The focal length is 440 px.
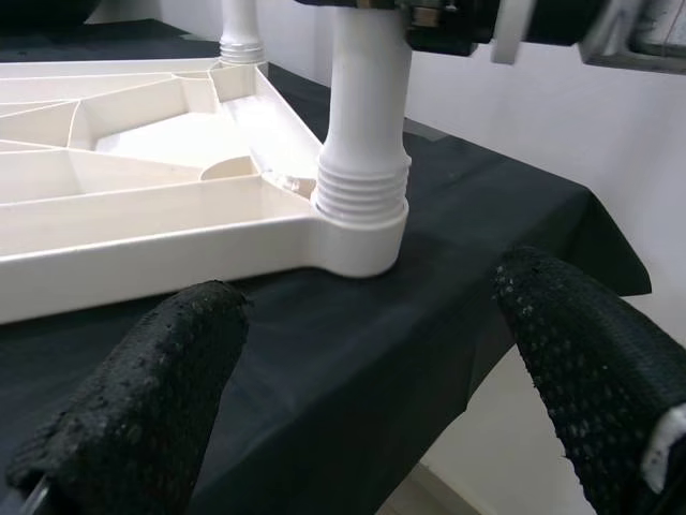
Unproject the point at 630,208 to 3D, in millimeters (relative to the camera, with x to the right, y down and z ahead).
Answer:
(269, -45, 409)

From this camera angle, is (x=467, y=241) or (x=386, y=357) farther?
(x=467, y=241)

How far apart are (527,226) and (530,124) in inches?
5.96

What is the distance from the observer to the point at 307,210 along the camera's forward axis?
0.268m

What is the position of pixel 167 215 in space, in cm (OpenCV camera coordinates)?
(-10.9, -2.5, 26.2)

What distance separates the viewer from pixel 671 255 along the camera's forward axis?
0.399 metres

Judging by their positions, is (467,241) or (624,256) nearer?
(467,241)

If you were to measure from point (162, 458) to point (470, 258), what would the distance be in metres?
0.269

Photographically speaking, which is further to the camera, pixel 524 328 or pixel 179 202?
pixel 179 202

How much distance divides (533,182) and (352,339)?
28.2 centimetres

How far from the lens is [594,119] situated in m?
0.407

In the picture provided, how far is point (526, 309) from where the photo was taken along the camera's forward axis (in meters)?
0.088

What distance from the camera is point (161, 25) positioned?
34.80 inches

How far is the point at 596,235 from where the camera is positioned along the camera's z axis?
1.383ft

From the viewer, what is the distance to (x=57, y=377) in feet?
0.643

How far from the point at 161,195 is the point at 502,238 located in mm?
242

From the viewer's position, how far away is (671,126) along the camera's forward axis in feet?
1.214

